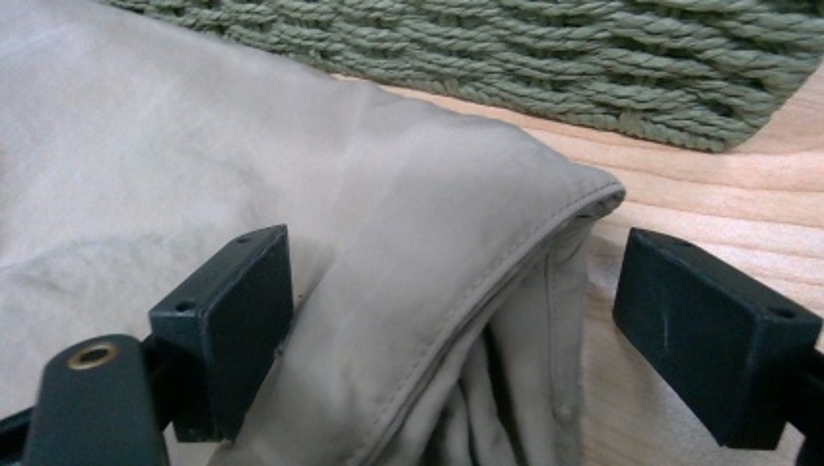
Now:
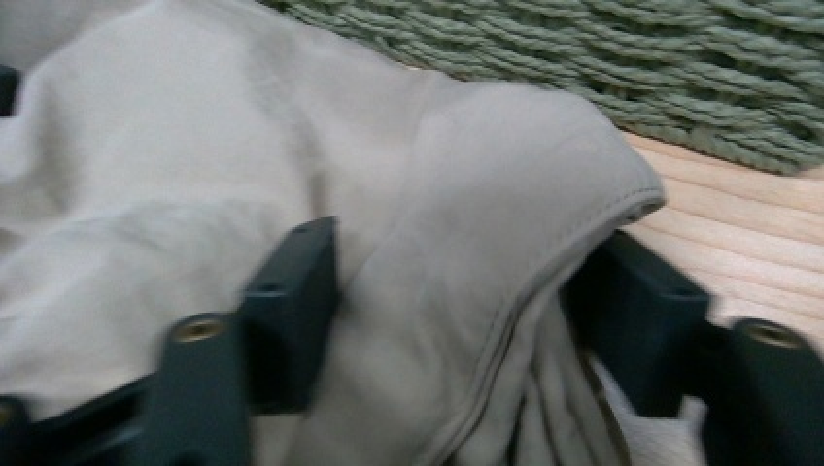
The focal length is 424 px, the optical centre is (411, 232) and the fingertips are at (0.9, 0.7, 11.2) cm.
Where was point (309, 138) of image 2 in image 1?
[241, 161]
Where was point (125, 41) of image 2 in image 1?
[48, 88]
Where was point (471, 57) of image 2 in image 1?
[400, 62]
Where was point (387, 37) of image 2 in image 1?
[320, 51]
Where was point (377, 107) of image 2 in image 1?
[312, 127]
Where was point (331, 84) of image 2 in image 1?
[263, 106]
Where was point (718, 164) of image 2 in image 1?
[650, 147]
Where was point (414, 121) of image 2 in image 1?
[350, 137]
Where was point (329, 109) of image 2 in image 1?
[262, 132]
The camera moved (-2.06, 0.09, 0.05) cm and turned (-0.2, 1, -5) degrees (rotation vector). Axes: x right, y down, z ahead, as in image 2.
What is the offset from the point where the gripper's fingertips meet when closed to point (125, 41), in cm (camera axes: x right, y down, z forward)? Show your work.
In image 1: (48, 88)
Lens distortion: small
Without the rotation = (48, 88) rotated by (0.2, -1, 5) degrees = (49, 52)
Shift in x = 49 - 125 = -76 px
Pixels from centre = 49 - 411 = -362 px
Depth = (focal length * move right - pixels from centre * move ahead) / shift = (424 * (-2.06) - (-362) * 0.05) / (-76) = (-873.44 - (-18.1)) / (-76) = -855.34 / (-76) = 11.3 cm
Right of the camera = (x - centre x) * depth / focal length = (125 - 411) * 11.3 / 424 = -7.6 cm
Down from the camera = (y - centre y) * depth / focal length = (41 - 232) * 11.3 / 424 = -5.1 cm
From the fingertips = (right, down, depth) - fingertips = (-7.6, -5.1, 11.3) - (0.9, 0.7, 11.2) = (-8.5, -5.8, 0.1) cm
Is that point where the fingertips would close? no
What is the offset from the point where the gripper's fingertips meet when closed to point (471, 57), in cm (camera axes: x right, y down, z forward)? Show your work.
In image 1: (400, 62)
Lens distortion: small
Without the rotation = (400, 62) rotated by (0.2, -1, 5) degrees = (408, 60)
Shift in x = 408 - 471 = -63 px
Pixels from centre = 408 - 411 = -3 px
Depth = (focal length * move right - pixels from centre * move ahead) / shift = (424 * (-2.06) - (-3) * 0.05) / (-63) = (-873.44 - (-0.15)) / (-63) = -873.29 / (-63) = 13.9 cm
Right of the camera = (x - centre x) * depth / focal length = (471 - 411) * 13.9 / 424 = 2.0 cm
Down from the camera = (y - centre y) * depth / focal length = (57 - 232) * 13.9 / 424 = -5.7 cm
From the fingertips = (right, down, depth) - fingertips = (2.0, -5.7, 13.9) - (0.9, 0.7, 11.2) = (1.1, -6.4, 2.7) cm
Is that point where the fingertips would close? no
